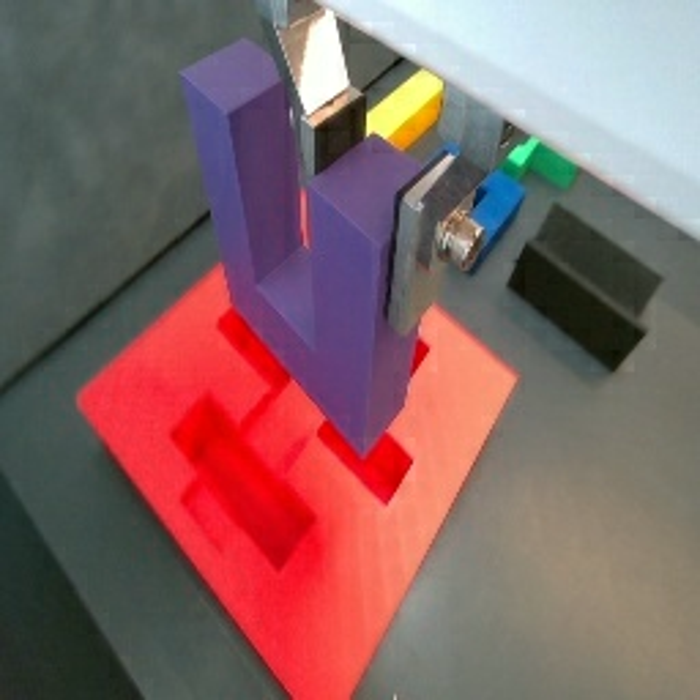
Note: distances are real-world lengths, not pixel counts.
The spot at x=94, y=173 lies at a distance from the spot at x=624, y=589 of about 50.7cm.
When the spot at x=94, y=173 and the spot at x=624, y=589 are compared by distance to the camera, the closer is the spot at x=624, y=589.
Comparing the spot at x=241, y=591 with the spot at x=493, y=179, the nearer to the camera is the spot at x=241, y=591.
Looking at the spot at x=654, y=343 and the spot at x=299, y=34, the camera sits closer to the spot at x=299, y=34.
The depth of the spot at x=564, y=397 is 39.2cm.
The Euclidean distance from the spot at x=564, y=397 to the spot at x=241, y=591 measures 30.8cm.
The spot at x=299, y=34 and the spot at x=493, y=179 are 40.8cm apart.
